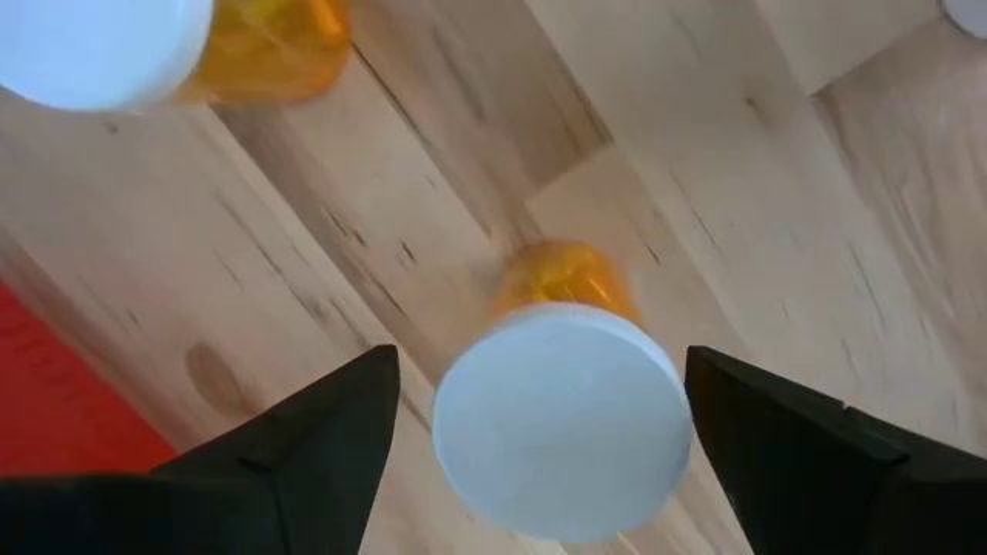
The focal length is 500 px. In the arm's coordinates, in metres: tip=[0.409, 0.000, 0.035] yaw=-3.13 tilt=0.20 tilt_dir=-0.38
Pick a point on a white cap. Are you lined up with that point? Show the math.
White cap: pixel (562, 417)
Where the gripper would land: (548, 364)
Gap right in the image ≈ 0.005 m
Gap up in the image ≈ 0.003 m
Image right, in the arm's axes = (cos(yaw), sin(yaw)) = (cos(-3.13), sin(-3.13)) = (-1.000, -0.012)
Image up, in the arm's axes = (-sin(yaw), cos(yaw)) = (0.012, -1.000)
Move = gap right * image right + gap up * image up = 0.005 * (-1.000, -0.012) + 0.003 * (0.012, -1.000) = (-0.005, -0.003) m
New position = tip + move = (0.409, 0.000) + (-0.005, -0.003) = (0.404, -0.003) m
Distance to move = sqrt((-0.005)^2 + (-0.003)^2) = 0.006 m
Lined up (within 0.02 m)? 0.006 < 0.02, so yes
